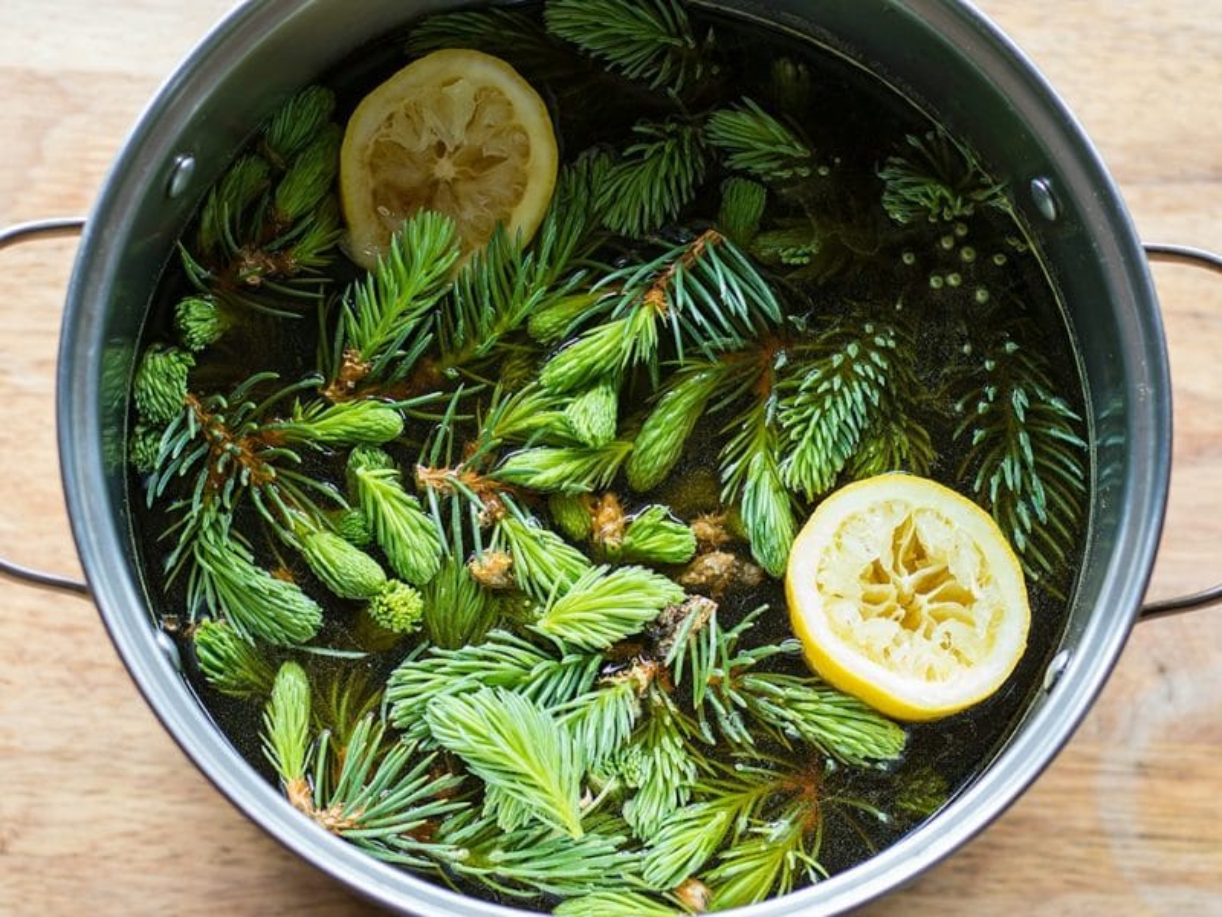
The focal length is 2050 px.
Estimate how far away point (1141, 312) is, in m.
0.47
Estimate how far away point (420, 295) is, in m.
0.49
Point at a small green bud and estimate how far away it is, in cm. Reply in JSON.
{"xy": [287, 723], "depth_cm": 48.1}
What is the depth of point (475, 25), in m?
0.51
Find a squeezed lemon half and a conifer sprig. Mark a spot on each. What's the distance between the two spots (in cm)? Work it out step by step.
Squeezed lemon half: at (908, 596), depth ≈ 47.9 cm
Conifer sprig: at (1025, 456), depth ≈ 50.2 cm
Difference in the image plane ≈ 4.6 cm
Depth difference = 50.2 - 47.9 = 2.3 cm
Distance = √(difference in the image plane² + depth difference²) = √(4.6² + 2.3²) = 5.1 cm
